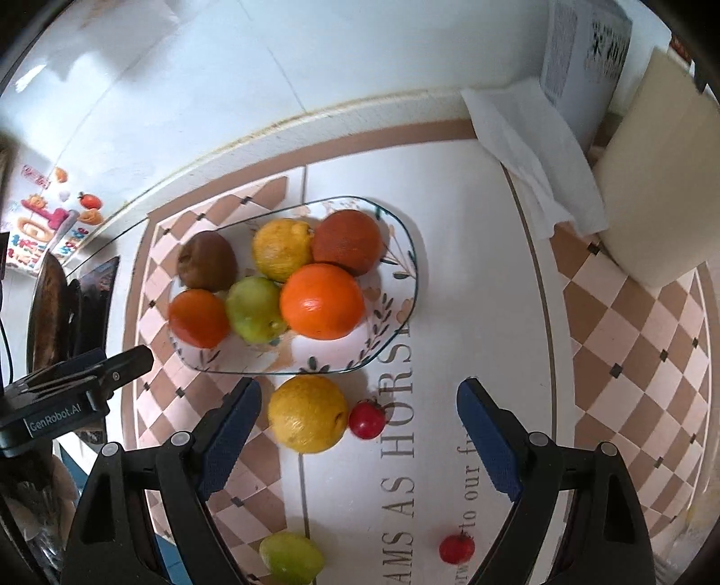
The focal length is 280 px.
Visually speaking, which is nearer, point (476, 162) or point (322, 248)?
point (322, 248)

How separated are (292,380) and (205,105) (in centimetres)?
32.4

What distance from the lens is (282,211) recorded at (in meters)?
0.261

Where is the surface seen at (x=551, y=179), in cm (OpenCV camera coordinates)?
(18.8, -12.3, 20.2)

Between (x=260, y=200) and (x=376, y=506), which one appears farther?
(x=260, y=200)

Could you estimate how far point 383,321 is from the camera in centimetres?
22.1

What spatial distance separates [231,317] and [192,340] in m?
0.056

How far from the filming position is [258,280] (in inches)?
8.61

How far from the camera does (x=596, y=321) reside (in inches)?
7.27

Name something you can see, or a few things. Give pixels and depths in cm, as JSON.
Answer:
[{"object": "matt paper towel", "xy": [531, 153], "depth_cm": 20.8}, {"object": "glossy glazed plate", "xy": [407, 289], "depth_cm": 21.4}, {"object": "pebbly-skinned lemon", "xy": [308, 413], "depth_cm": 17.6}]

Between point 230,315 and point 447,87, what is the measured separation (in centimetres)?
33.2

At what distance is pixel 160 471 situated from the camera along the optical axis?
52 millimetres

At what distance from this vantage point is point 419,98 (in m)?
0.245

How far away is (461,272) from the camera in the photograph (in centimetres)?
23.0

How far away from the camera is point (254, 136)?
0.291m

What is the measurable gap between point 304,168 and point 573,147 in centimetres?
30.3

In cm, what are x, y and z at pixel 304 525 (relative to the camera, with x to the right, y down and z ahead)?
(-5.3, 21.6, 20.5)

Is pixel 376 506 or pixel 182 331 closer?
pixel 376 506
